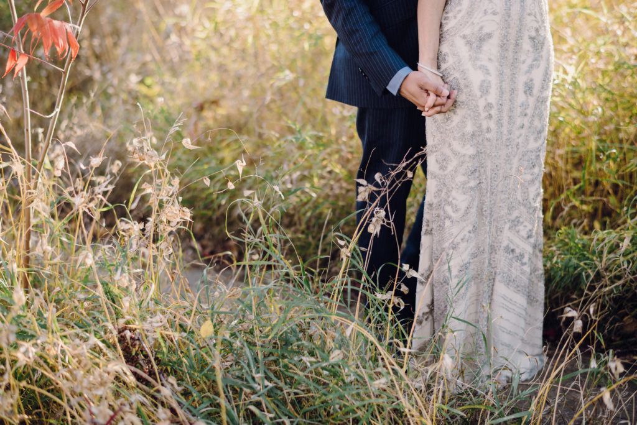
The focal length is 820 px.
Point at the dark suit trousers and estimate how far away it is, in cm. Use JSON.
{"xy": [392, 196], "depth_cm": 272.5}
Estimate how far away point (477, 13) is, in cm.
248.2
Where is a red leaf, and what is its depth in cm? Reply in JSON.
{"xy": [58, 36], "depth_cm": 234.0}
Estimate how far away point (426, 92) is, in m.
2.499
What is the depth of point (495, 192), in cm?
265.4
